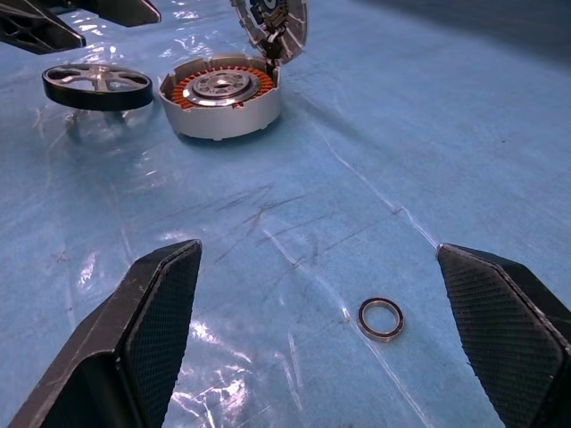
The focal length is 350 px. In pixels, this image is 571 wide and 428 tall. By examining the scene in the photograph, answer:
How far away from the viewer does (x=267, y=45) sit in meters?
0.270

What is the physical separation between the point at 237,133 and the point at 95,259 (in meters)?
0.125

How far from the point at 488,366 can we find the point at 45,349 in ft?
0.578

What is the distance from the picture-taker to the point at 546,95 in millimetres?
289

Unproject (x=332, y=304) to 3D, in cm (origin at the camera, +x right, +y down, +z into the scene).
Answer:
(2.5, 4.2, 16.5)

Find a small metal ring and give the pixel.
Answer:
(381,317)

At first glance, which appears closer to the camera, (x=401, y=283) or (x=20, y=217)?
(x=401, y=283)

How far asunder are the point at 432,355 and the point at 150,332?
124mm

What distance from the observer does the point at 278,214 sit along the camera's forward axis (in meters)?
0.209

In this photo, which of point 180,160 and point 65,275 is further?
point 180,160

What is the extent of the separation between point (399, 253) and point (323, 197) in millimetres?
58

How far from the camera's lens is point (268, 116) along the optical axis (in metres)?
0.259

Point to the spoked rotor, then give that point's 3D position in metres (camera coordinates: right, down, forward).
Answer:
(96, 86), at (-0.152, -0.108, 0.293)

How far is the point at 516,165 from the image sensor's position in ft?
0.745

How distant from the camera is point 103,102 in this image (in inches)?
11.06

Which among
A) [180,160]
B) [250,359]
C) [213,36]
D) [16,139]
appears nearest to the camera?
[250,359]

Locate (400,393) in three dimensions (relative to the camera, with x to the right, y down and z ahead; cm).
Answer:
(4.8, 7.0, 13.7)

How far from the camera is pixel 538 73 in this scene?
31.7 cm

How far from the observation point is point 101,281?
18.4 centimetres
